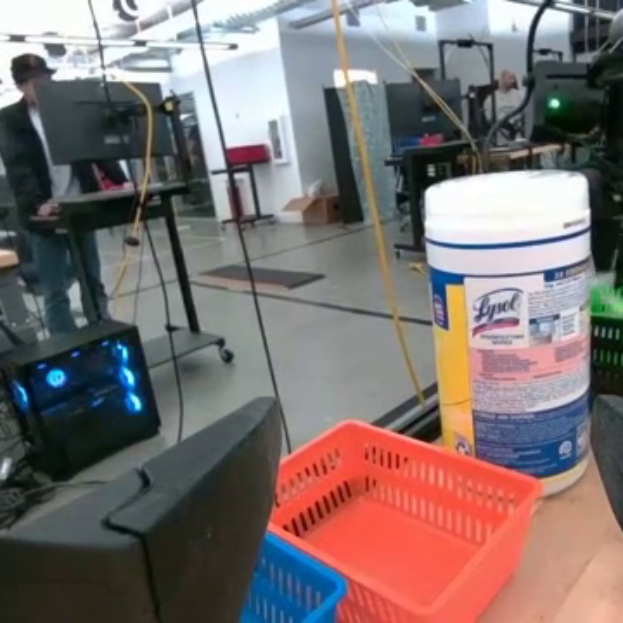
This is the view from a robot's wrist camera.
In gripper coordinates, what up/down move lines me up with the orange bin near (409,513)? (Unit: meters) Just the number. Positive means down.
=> 0.197
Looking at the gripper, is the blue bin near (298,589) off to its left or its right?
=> left
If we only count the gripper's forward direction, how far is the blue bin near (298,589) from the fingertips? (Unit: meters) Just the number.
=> 0.112
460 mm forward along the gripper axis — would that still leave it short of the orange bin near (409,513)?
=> Nope.
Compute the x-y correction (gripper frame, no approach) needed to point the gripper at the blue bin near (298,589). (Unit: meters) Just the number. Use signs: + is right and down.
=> -0.051, 0.160
